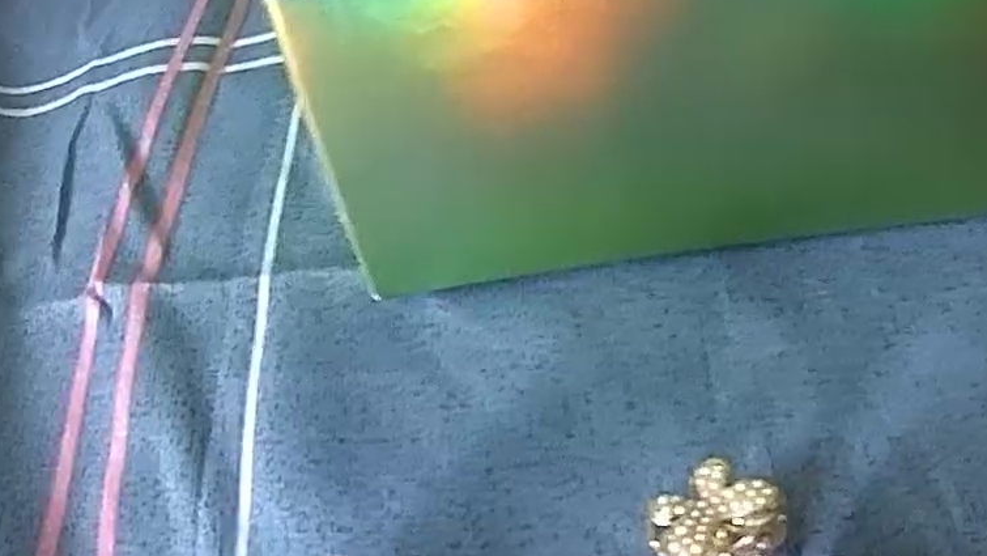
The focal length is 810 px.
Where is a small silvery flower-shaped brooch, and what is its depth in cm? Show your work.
Pixel: (719, 538)
Edges: (647, 536), (786, 536)
Span in pixels = 786 − 647 = 139 px
Actual span ≈ 2.2 cm
Distance = focal length × actual span / span in pixels = 810 × 2.2 / 139 = 12.8 cm
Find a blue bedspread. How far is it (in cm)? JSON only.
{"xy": [15, 373], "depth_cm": 15.3}
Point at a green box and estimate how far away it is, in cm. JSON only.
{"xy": [639, 96], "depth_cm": 12.3}
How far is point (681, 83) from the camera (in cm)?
12.1
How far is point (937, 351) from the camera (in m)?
0.147
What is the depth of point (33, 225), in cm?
18.0
